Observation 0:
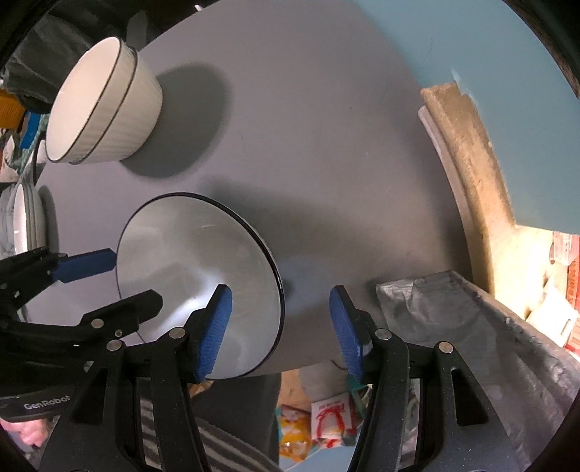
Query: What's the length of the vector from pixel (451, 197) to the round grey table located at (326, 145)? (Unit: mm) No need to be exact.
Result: approx. 103 millimetres
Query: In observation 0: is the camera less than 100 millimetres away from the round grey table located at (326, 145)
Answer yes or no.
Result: no
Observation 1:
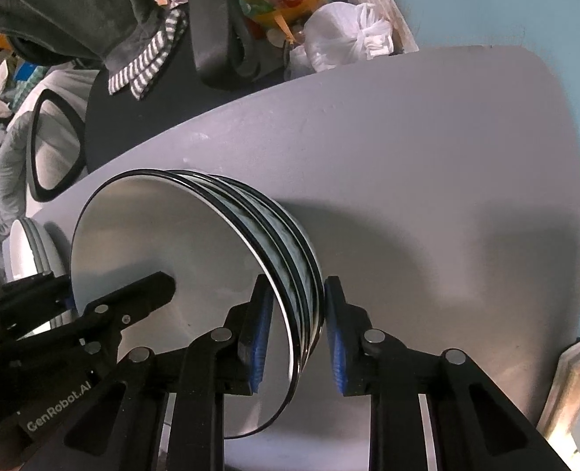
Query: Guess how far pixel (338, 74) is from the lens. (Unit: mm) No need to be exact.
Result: approx. 140 millimetres
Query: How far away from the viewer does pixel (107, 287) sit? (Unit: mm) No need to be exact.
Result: approx. 113 millimetres
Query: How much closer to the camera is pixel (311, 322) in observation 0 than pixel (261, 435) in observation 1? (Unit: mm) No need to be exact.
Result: 46 millimetres
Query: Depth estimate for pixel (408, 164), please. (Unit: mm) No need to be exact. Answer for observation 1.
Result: approx. 138 millimetres
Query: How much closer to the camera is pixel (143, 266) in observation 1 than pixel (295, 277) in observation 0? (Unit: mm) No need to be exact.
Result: 28 millimetres
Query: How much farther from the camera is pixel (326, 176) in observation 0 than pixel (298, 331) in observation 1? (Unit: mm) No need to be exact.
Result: 72 millimetres
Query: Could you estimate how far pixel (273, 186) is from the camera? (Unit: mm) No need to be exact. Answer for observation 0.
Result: approx. 152 millimetres
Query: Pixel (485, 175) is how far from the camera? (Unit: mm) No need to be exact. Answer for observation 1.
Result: approx. 125 millimetres
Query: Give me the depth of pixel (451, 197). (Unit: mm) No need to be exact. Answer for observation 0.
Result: approx. 129 millimetres
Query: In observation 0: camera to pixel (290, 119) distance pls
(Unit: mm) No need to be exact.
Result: approx. 144 millimetres
